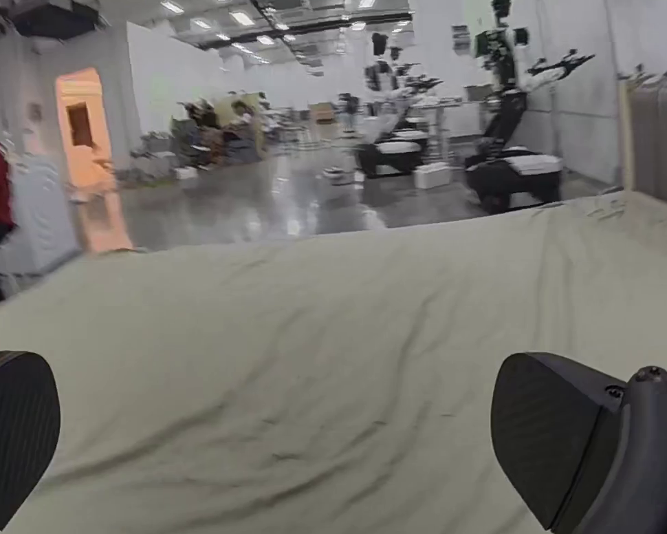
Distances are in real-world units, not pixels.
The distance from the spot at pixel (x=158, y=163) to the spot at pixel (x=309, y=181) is 3.1 metres.
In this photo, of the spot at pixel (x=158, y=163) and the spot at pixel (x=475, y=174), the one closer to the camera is the spot at pixel (x=475, y=174).
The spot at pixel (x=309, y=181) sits 4.7 metres from the camera.
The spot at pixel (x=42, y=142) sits 6.2 metres from the camera.
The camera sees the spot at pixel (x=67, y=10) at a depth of 4.6 metres.
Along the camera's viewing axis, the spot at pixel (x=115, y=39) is 5.7 metres out.
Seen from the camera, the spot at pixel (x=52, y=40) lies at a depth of 5.4 metres.
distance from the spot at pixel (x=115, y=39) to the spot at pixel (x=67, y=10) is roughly 1.2 metres
